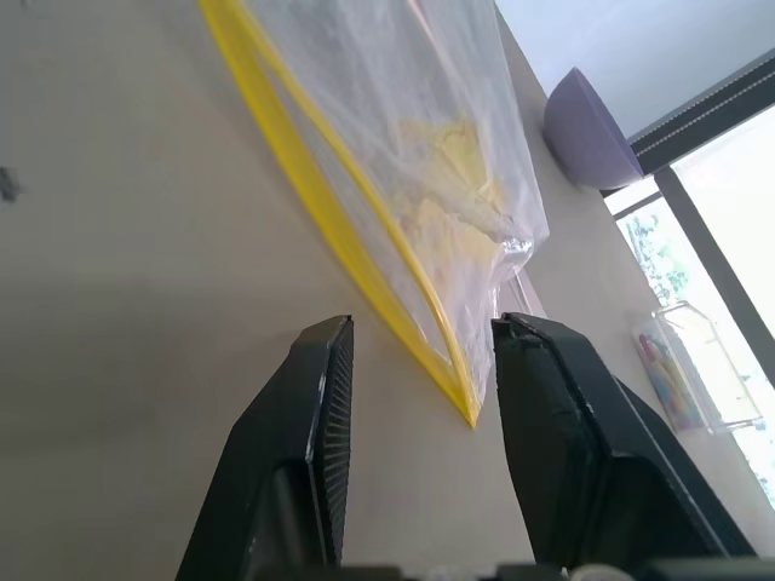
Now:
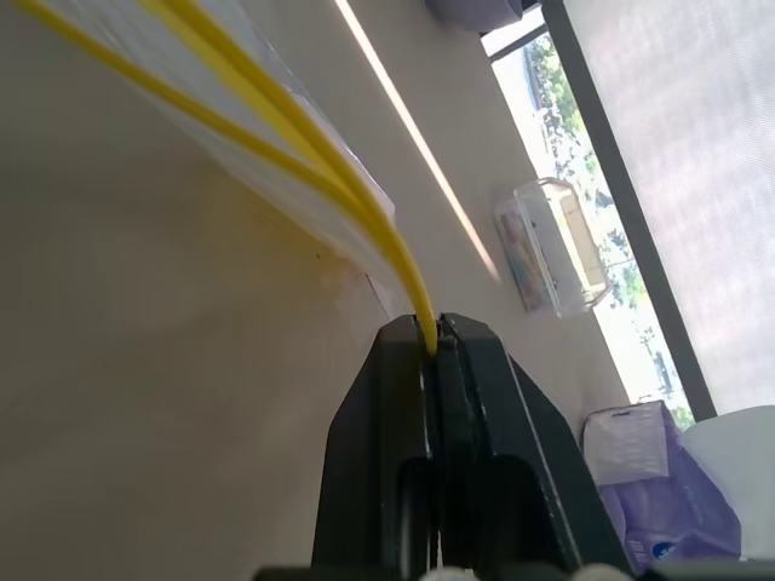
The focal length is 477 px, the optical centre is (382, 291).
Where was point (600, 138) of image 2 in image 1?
[723, 291]
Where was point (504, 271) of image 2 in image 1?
[647, 387]
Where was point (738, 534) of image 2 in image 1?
out of view
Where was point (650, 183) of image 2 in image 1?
out of view
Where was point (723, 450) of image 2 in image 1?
out of view
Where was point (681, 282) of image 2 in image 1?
out of view
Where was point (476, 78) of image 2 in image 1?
[601, 226]
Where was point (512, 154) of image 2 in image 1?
[640, 291]
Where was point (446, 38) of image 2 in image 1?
[575, 192]
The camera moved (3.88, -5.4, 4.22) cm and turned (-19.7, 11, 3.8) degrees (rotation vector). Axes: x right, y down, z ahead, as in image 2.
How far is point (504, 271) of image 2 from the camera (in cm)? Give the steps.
Same point in image 1: (647, 387)
Lens distortion: small
With the camera's turn undone = (647, 387) rotated by (19.7, -11, -3.8) degrees = (536, 206)
Shift in y = 206 − 271 = -65 px
Pixels from centre = 206 − 291 = -85 px
Depth = (focal length × move down − pixels from centre × move ahead) ÷ shift = (477 × (-5.4) − (-85) × 4.22) ÷ (-65) = (-2575.8 − (-358.7)) ÷ (-65) = -2217.1 ÷ (-65) = 34.1 cm
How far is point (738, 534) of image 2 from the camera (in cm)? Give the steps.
Same point in image 1: out of view, so can't triangulate
Depth by eye ≈ 32.3 cm
